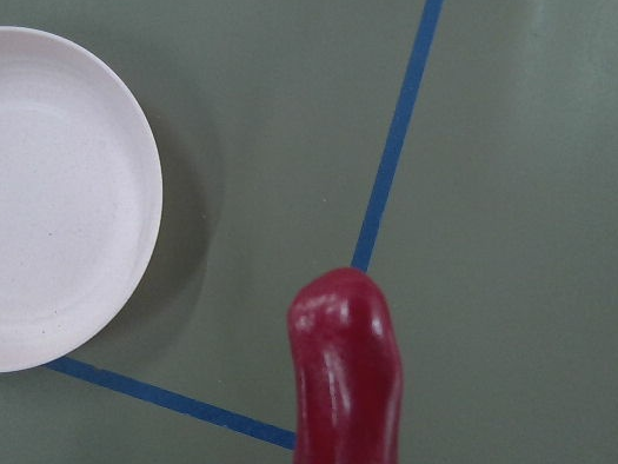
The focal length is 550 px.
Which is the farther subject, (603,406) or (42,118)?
(42,118)

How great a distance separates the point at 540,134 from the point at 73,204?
0.282 metres

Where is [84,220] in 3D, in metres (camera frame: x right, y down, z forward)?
(-0.137, -0.007, 0.330)

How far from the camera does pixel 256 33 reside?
336 millimetres

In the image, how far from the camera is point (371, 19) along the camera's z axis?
331 millimetres

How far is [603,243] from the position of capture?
1.034 ft

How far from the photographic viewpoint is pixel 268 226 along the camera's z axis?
32.9 cm

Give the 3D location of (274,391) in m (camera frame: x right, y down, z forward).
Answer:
(-0.020, 0.094, 0.323)

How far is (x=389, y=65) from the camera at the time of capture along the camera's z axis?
0.329 meters

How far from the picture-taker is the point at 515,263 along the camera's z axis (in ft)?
1.043

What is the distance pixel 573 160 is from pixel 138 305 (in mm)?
272

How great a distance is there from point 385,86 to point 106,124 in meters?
0.171

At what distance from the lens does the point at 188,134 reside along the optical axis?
335 mm

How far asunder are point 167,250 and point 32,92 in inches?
5.09

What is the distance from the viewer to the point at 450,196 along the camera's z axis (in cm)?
32.2

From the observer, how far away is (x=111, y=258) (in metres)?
0.327

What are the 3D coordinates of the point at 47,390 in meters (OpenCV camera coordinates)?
(-0.160, 0.097, 0.333)

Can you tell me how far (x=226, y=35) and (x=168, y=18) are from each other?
0.039m

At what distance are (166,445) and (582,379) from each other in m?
0.243
